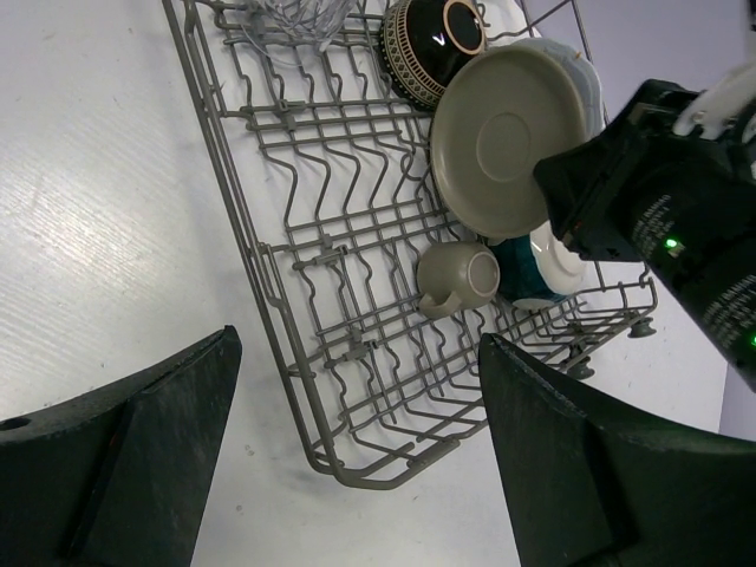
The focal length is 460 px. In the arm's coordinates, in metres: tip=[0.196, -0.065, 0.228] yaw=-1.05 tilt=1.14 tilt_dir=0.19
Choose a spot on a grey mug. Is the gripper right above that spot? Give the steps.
Grey mug: at (461, 278)
Going straight down, the gripper lands at: (192, 348)
Error right in the picture: about 0.201 m
Error up in the picture: about 0.063 m
Picture right, in the arm's axes = (cos(yaw), sin(yaw)) = (cos(-1.05), sin(-1.05)) = (0.498, -0.867)
Picture up, in the arm's axes = (-sin(yaw), cos(yaw)) = (0.867, 0.498)
Move = error right * picture right + error up * picture up = 0.201 * (0.498, -0.867) + 0.063 * (0.867, 0.498) = (0.155, -0.143) m
Target = tip + move = (0.196, -0.065) + (0.155, -0.143) = (0.351, -0.208) m
Length of the move = sqrt(0.155^2 + (-0.143)^2) = 0.211 m
Lined up (within 0.02 m)? 0.211 >= 0.02, so no
